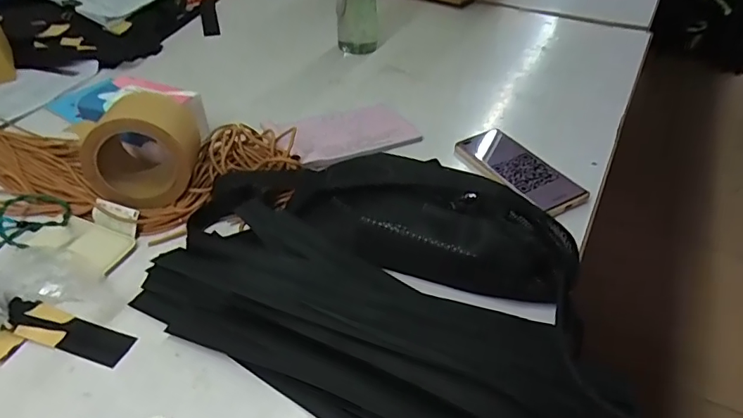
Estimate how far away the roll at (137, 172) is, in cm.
54.2
